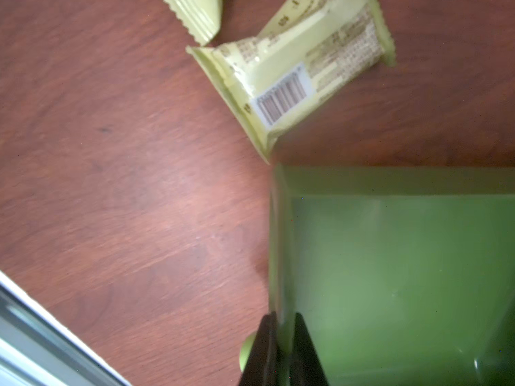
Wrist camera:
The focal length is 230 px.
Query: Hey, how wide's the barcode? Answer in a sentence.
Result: The barcode is roughly 1.3 cm across.
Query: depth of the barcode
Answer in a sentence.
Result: The z-distance from the camera to the barcode is 10.5 cm.
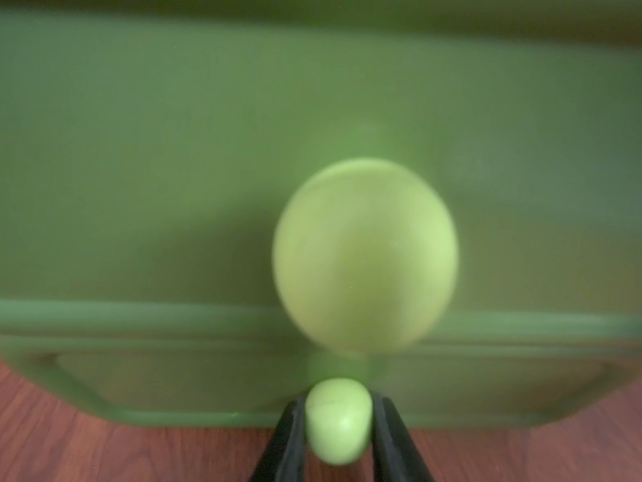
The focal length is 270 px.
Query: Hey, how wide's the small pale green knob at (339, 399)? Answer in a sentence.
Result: The small pale green knob at (339, 399) is roughly 2.0 cm across.
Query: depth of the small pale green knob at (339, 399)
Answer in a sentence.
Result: The z-distance from the camera to the small pale green knob at (339, 399) is 8.1 cm.
